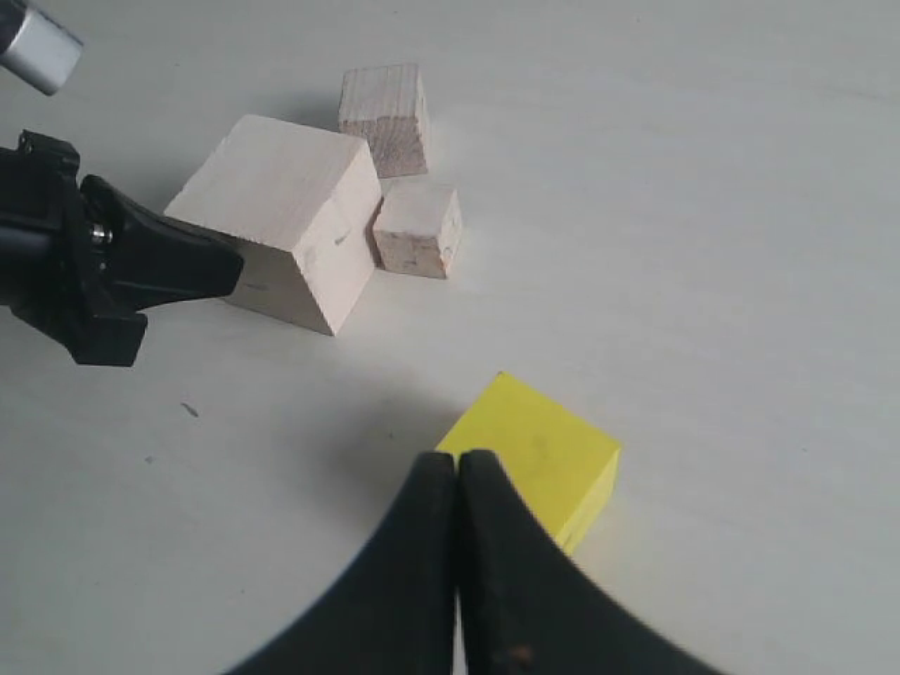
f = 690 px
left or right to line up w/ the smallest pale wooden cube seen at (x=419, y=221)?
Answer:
left
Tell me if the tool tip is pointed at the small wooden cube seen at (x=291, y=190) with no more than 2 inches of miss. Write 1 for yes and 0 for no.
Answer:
0
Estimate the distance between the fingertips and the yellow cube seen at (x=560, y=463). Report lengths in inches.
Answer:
about 6.4 inches
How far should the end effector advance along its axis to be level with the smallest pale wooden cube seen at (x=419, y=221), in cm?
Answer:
about 27.6 centimetres
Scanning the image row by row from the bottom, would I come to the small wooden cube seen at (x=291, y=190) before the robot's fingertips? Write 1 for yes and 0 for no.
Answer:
0
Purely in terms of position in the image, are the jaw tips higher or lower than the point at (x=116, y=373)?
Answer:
lower
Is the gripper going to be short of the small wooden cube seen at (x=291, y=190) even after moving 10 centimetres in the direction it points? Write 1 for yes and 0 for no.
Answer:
1
